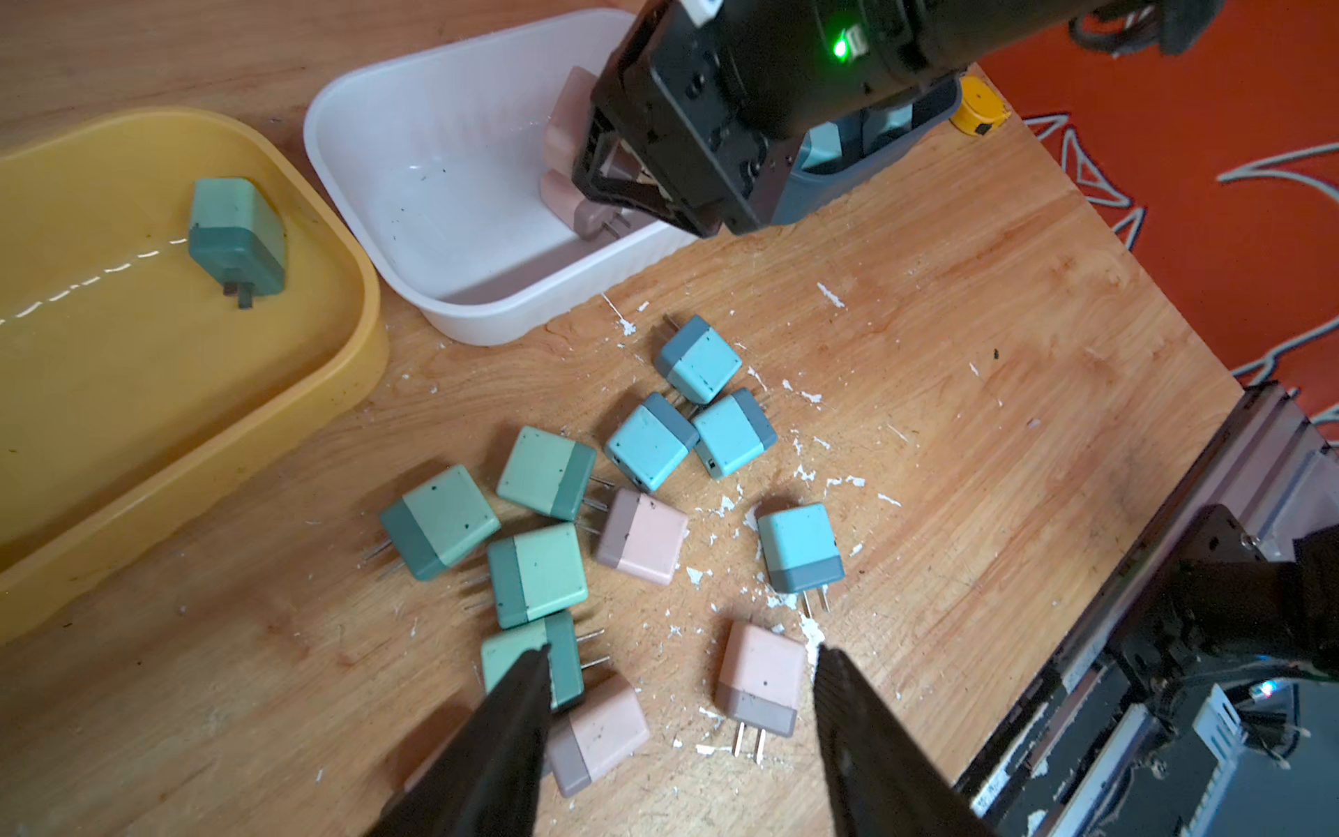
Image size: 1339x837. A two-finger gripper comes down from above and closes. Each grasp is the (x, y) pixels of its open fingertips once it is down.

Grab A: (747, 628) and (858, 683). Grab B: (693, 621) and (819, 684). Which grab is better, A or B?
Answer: B

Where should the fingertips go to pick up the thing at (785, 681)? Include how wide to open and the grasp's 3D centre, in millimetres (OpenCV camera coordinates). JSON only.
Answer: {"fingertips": [[695, 635], [812, 702]], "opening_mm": 80, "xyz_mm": [45, 145, 276]}

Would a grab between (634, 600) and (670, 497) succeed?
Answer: Yes

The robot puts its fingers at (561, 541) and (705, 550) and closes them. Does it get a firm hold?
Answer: No

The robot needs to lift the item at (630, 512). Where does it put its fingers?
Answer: [[589, 519], [683, 561]]

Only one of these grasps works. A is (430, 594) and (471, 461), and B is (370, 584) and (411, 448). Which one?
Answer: A

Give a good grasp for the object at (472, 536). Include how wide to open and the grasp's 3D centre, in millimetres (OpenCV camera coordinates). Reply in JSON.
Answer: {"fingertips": [[426, 614], [469, 444]], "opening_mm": 87, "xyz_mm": [-126, 62, 260]}

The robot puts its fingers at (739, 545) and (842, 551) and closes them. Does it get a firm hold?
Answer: Yes

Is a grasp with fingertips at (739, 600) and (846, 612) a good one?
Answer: No

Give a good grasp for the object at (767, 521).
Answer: [[732, 550], [842, 527]]

